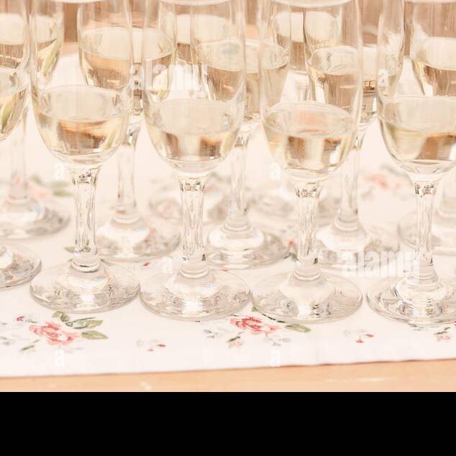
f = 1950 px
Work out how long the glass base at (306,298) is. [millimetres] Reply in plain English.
At full length, the glass base at (306,298) measures close to 61 mm.
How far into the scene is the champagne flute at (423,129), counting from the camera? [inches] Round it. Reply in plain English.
The champagne flute at (423,129) appears at a camera distance of 40 in.
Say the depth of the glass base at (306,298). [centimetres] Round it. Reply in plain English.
Relative to the camera, the glass base at (306,298) sits at a depth of 108 cm.
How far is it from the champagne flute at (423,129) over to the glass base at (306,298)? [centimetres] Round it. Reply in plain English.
The distance of the champagne flute at (423,129) from the glass base at (306,298) is about 13 cm.
